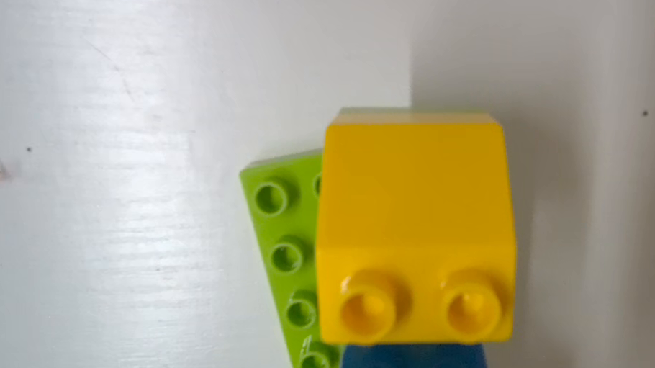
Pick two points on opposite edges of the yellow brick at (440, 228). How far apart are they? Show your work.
Physical size: about 3.5 cm
Edges: (317, 228), (515, 228)
Size in pixels = 515 - 317 = 198 px
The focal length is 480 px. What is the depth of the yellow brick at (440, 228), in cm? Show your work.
Depth = focal length * physical size / size in pixels = 480 * 3.5 / 198 = 8.5 cm
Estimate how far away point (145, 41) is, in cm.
12.4
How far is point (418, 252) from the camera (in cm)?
8.2
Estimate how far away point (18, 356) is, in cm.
14.5
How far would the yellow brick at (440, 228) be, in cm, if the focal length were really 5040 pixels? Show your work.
Depth = focal length * physical size / size in pixels = 5040 * 3.5 / 198 = 89.1 cm
